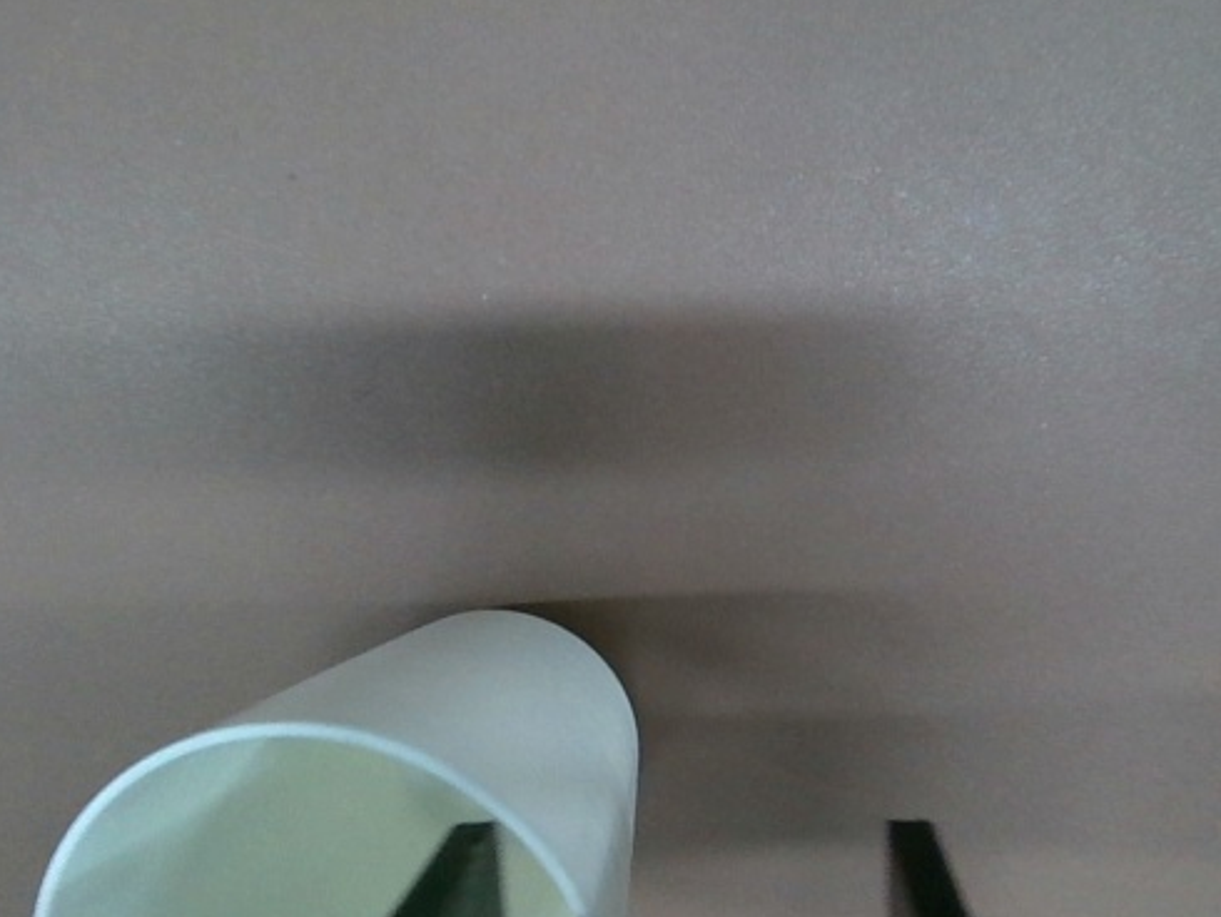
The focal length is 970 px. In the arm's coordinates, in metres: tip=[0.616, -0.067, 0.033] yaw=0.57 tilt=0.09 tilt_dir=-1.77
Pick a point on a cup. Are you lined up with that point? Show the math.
Cup: pixel (265, 838)
Where the gripper would land: (706, 766)
Offset right in the picture ≈ -0.074 m
Offset up in the picture ≈ 0.003 m
Picture right, in the arm's axes = (cos(yaw), sin(yaw)) = (cos(0.57), sin(0.57)) = (0.842, 0.540)
Picture up, in the arm's axes = (-sin(yaw), cos(yaw)) = (-0.540, 0.842)
Move = offset right × picture right + offset up × picture up = -0.074 × (0.842, 0.540) + 0.003 × (-0.540, 0.842) = (-0.064, -0.037) m
Goal = tip + move = (0.616, -0.067) + (-0.064, -0.037) = (0.552, -0.104) m
Length of the move = √((-0.064)² + (-0.037)²) = 0.074 m
Lined up (within 0.02 m)? 0.074 ≥ 0.02, so no
